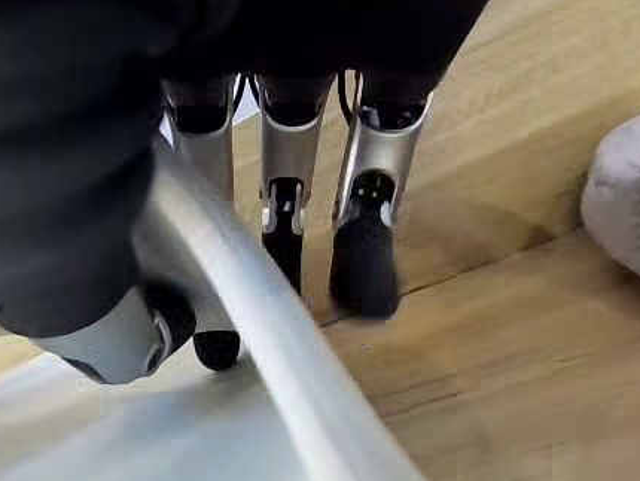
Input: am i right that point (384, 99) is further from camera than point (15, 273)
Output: yes
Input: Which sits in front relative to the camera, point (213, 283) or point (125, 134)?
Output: Point (125, 134).
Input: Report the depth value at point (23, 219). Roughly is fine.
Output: Somewhere near 6 cm.
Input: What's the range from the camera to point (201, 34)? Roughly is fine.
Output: I'd estimate 7 cm.
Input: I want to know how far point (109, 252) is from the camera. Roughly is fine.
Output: Roughly 7 cm.
